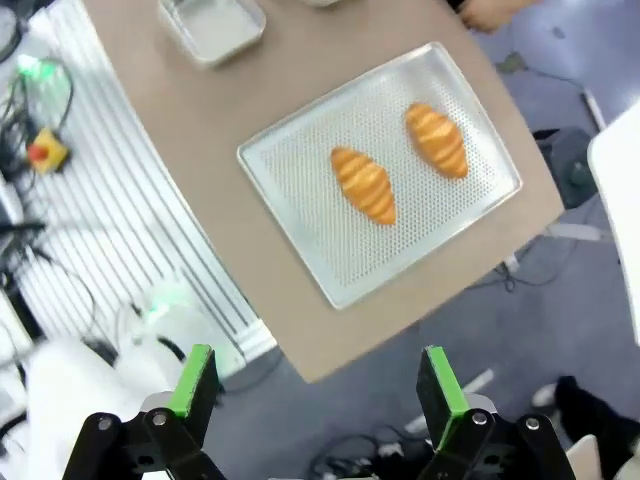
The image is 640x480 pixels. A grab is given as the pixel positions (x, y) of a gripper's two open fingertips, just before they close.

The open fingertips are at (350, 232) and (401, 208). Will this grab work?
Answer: No

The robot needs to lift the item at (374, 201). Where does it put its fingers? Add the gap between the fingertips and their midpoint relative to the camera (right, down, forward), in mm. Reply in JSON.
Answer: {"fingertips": [[339, 198], [389, 173]], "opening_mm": 90, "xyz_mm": [68, -94, 551]}

